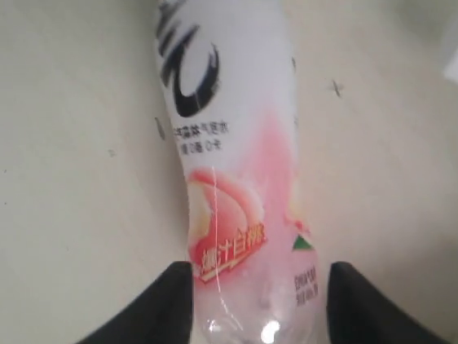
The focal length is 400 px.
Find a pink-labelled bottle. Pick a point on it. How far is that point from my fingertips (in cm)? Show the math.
Where the fingertips would meet: pixel (257, 286), depth ≈ 12.0 cm
Pink-labelled bottle: pixel (235, 205), depth ≈ 17.8 cm
Forward = object depth - fingertip depth = 17.8 - 12.0 = 5.8 cm
Right of the fingertips ≈ -1.0 cm
Down from the fingertips ≈ -2.1 cm
Total distance = sqrt(forward^2 + right^2 + down^2) = sqrt(5.8^2 + (-1.0)^2 + (-2.1)^2) = 6.2 cm
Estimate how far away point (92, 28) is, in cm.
24.0
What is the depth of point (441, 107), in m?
0.236
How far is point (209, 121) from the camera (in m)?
0.176
